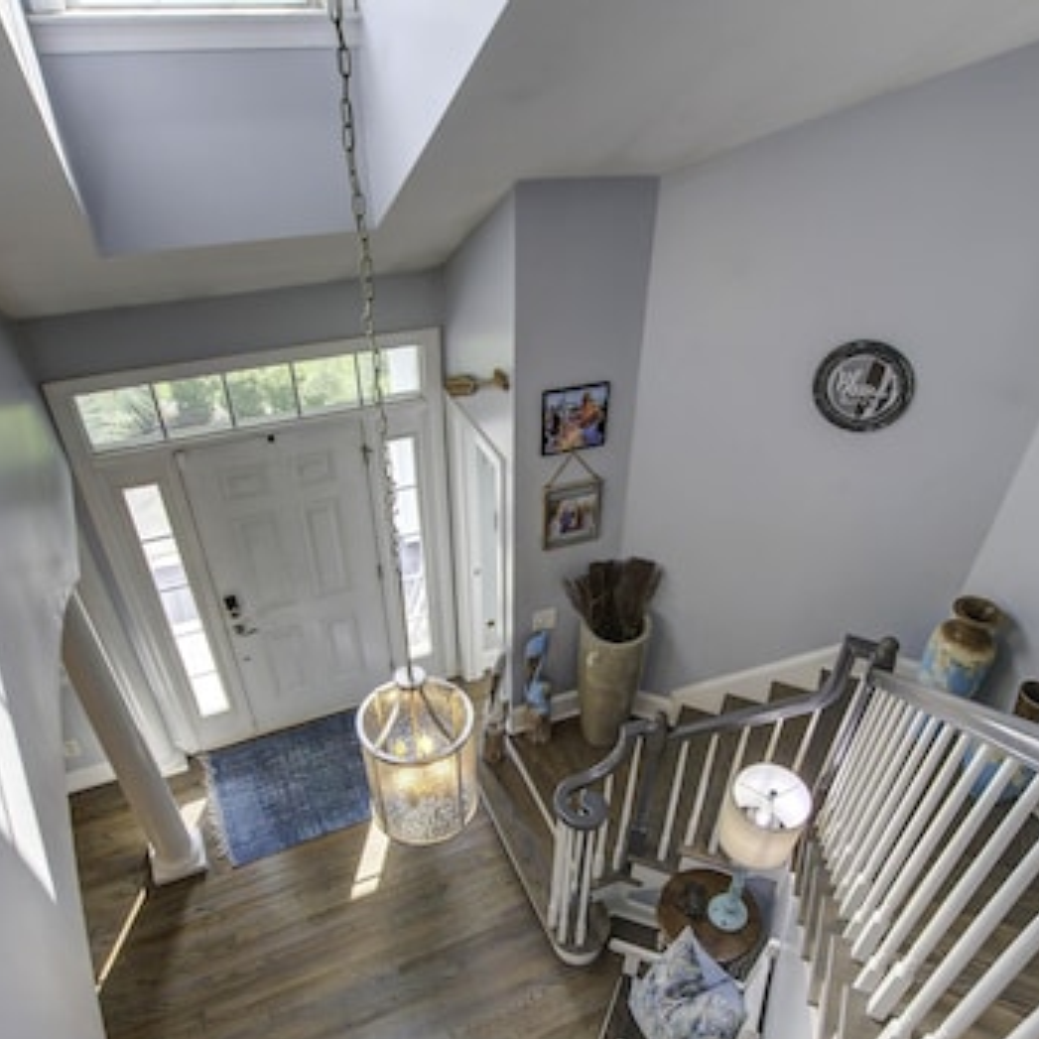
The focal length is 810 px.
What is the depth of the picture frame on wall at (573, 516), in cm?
405.5
